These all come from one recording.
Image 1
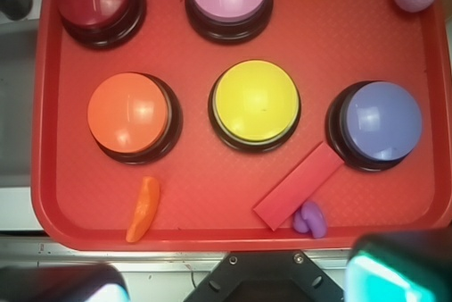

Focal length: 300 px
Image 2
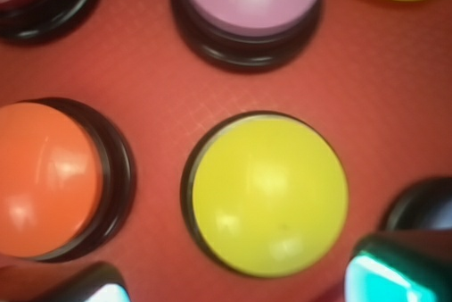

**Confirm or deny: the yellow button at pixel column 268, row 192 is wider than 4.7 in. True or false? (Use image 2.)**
false

